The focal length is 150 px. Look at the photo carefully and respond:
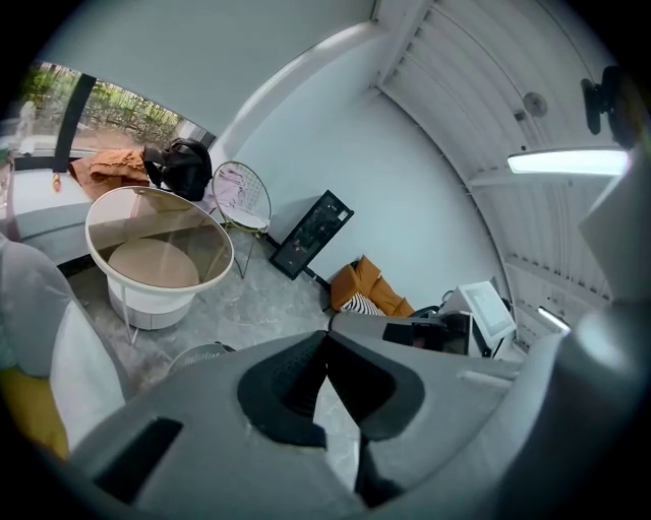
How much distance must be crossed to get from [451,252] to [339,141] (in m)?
2.485

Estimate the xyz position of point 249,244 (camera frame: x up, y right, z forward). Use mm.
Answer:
(145, -882, 1704)

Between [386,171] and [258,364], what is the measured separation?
92.15 inches

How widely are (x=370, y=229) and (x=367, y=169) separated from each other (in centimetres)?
82.1

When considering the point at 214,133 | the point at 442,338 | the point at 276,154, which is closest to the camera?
the point at 442,338

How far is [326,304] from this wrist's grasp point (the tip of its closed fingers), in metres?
1.931

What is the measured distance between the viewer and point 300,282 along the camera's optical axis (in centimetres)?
190.8

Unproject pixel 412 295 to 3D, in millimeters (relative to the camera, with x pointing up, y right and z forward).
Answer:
(-663, 1502, 2384)

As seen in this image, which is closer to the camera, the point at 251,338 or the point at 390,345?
the point at 390,345

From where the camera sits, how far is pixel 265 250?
1886 millimetres

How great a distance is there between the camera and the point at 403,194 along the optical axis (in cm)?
195.0

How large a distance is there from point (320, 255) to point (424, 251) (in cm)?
163.6

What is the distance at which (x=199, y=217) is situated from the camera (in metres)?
0.700

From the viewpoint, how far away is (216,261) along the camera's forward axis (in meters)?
0.653

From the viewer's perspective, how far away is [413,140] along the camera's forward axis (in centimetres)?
172.4

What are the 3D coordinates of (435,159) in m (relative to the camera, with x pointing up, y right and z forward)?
(1.462, 1.677, 1.794)

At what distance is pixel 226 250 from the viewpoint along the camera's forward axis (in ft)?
2.161

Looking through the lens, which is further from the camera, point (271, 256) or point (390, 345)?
point (271, 256)

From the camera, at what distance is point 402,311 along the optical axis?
1966mm

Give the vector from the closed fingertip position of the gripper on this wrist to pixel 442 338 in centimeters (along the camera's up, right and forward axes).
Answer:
(-2.4, 10.3, 0.3)

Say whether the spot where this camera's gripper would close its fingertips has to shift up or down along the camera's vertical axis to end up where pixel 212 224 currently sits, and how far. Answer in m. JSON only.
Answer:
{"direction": "up", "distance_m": 0.224}

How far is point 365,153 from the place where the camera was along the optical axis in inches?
70.61

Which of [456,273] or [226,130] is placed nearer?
[226,130]

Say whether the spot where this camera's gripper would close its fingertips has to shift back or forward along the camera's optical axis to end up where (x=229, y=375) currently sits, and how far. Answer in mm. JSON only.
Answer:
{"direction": "back", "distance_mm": 59}

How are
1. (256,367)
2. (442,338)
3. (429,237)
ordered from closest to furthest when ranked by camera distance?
(256,367) < (442,338) < (429,237)

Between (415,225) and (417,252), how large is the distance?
16.49 inches

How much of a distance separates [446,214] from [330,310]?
7.549 feet
